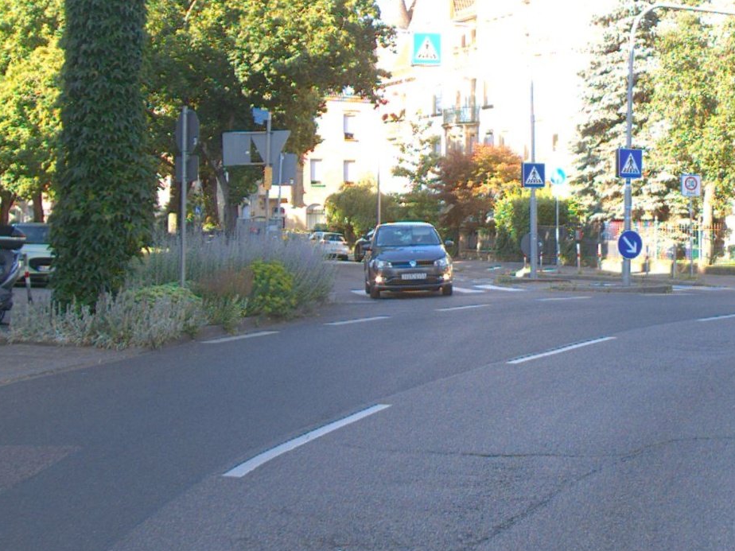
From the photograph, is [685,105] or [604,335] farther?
[685,105]

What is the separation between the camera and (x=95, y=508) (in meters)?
6.43

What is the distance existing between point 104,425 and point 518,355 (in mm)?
5271

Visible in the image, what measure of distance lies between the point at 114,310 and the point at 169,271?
4082mm

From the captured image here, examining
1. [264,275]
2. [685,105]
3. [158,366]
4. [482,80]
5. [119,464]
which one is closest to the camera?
[119,464]

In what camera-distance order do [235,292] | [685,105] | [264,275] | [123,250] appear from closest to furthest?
[123,250] → [235,292] → [264,275] → [685,105]

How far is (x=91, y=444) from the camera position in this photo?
8.59 meters

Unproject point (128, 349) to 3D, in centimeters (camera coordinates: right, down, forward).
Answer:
(-270, 80, 1494)

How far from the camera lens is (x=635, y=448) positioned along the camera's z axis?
318 inches

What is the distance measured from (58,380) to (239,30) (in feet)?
85.4

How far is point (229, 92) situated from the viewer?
38.5 meters

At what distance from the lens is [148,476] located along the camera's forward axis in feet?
24.2

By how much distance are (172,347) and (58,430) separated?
19.6 ft

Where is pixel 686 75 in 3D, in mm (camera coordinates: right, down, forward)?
(9921, -5960, 39225)

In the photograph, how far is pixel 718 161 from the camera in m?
37.9

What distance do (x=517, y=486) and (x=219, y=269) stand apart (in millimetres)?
11340

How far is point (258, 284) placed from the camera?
18.8 m

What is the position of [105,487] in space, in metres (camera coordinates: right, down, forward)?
(-1.39, 1.07, 7.07)

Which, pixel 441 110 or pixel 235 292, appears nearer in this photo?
pixel 235 292

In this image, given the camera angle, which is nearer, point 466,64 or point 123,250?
point 123,250

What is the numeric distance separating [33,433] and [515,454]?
10.8ft

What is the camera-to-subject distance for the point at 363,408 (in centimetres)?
975

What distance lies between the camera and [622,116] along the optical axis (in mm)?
47447
